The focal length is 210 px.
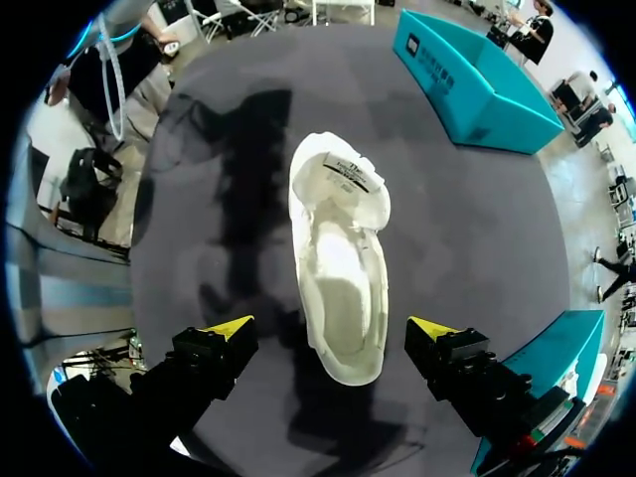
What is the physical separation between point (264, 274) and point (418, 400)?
0.298 m

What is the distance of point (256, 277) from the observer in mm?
265

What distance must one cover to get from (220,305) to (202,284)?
43 mm

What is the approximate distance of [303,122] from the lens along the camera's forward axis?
0.309 m

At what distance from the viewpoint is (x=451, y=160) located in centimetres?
29.7

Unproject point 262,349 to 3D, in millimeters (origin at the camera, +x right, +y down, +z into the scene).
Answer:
(-93, 142, 248)

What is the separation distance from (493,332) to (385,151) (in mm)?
347

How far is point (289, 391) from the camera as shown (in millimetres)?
237

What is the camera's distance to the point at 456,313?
0.254 metres

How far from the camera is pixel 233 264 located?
0.268m

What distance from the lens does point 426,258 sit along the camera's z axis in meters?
0.269

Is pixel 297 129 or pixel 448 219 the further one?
pixel 297 129

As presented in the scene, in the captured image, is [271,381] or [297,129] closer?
[271,381]

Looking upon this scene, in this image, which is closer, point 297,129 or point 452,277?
point 452,277

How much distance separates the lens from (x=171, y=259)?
269 millimetres

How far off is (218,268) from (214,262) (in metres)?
0.011

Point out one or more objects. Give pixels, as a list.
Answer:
- shoe (343, 269)

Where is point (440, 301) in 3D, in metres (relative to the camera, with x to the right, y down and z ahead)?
(0.153, 0.080, 0.258)
